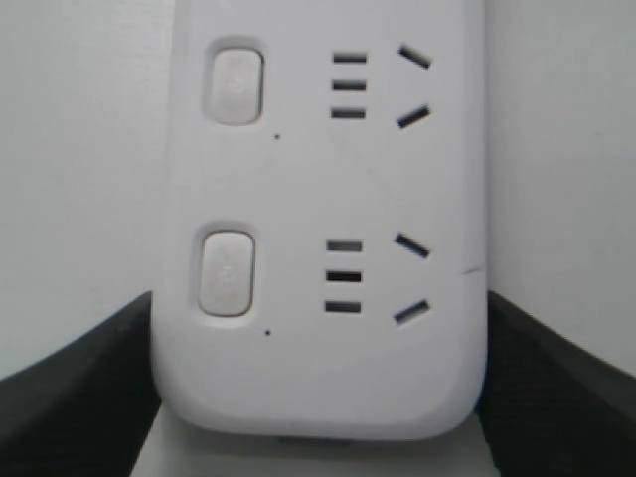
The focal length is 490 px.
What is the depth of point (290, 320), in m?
0.096
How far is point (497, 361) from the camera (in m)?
0.103
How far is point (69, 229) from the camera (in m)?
0.132
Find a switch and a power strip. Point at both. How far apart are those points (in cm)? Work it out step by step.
Switch: pixel (229, 250), depth ~ 9.9 cm
Power strip: pixel (319, 307), depth ~ 9.6 cm
Gap across the image ~ 2.1 cm
Depth gap = 9.9 - 9.6 = 0.3 cm
Total distance = sqrt(gap across the image**2 + depth gap**2) = sqrt(2.1**2 + 0.3**2) = 2.1 cm
